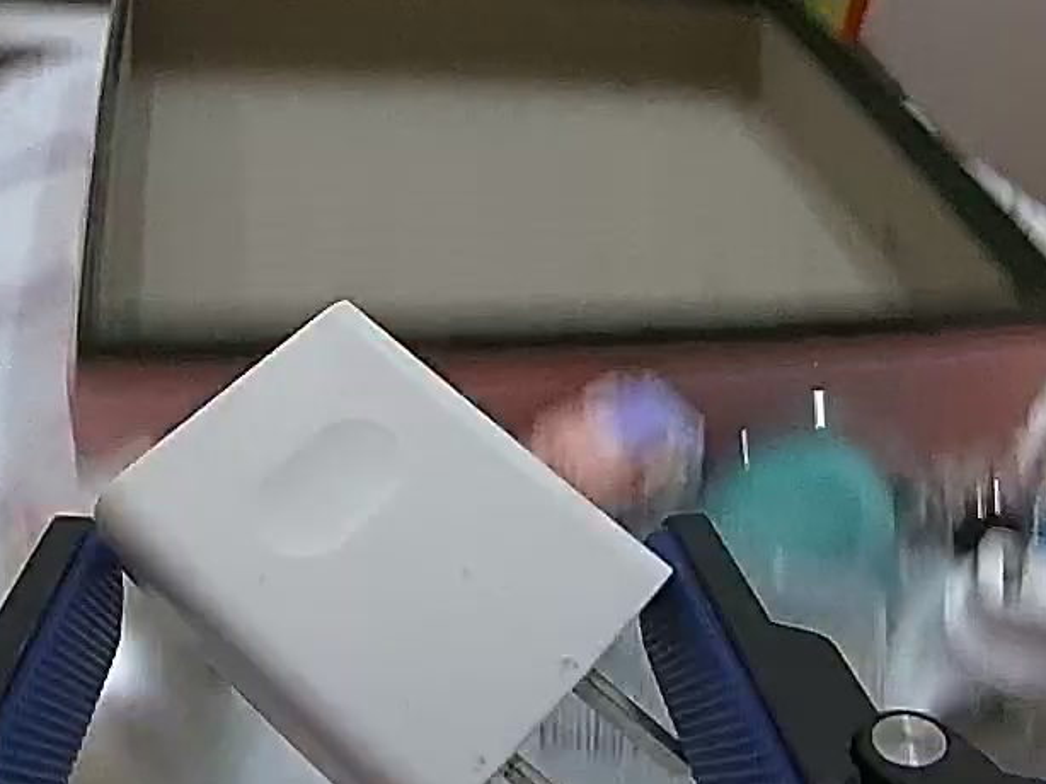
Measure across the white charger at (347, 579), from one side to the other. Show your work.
True size ≈ 3.9 cm
Edge pixels: (243, 694), (491, 422)
Apparent size = √((491 − 243)² + (694 − 422)²) = 368 px
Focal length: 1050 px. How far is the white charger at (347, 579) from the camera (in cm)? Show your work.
Distance from the camera = focal length × true size ÷ apparent size = 1050 × 3.9 ÷ 368 = 11.1 cm
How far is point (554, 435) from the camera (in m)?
0.221
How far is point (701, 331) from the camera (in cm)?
23.6
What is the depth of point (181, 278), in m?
0.307
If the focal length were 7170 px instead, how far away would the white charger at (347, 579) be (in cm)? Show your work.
Distance from the camera = focal length × true size ÷ apparent size = 7170 × 3.9 ÷ 368 = 76.0 cm
